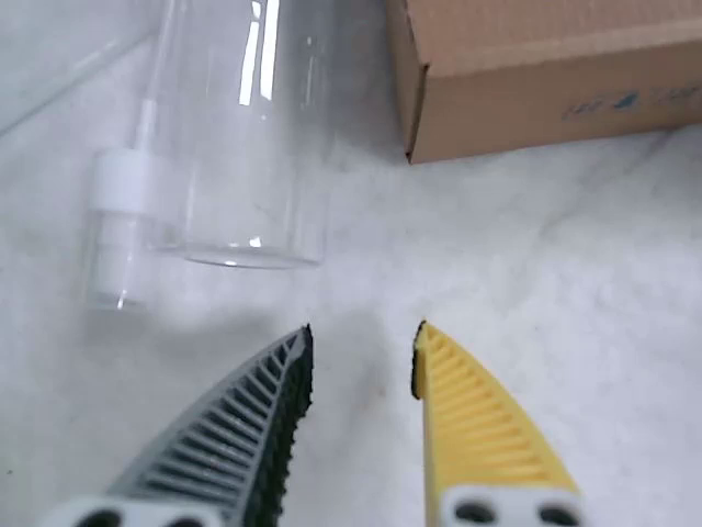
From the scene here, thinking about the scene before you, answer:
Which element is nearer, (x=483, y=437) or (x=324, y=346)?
(x=483, y=437)

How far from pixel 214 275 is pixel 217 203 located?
0.030 metres

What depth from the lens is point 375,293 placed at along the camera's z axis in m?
0.182

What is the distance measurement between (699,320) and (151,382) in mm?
195

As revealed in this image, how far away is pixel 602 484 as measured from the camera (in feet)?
0.546

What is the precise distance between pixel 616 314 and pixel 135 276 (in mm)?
173

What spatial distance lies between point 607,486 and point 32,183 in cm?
24.0

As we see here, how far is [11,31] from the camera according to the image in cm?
20.1

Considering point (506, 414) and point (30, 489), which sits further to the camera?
point (30, 489)

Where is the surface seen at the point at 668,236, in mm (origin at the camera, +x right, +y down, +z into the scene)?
(112, -11, 176)

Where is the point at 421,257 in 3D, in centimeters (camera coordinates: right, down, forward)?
(2.6, -0.3, 18.2)

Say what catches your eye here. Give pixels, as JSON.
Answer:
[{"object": "clear bottle", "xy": [251, 132]}]

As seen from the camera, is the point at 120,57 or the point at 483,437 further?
the point at 120,57

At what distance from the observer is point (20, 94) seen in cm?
19.8

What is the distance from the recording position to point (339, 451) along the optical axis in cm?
17.5

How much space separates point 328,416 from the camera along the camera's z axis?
17.7 centimetres

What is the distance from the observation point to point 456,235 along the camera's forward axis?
18.2 cm

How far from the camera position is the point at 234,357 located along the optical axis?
0.182m
